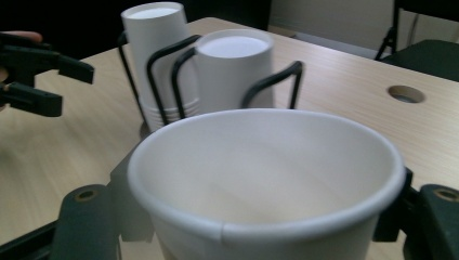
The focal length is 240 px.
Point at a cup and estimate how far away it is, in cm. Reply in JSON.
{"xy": [263, 183], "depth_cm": 10.0}
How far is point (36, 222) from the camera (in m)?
0.225
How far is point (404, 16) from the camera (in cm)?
121.4
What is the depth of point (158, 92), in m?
0.220
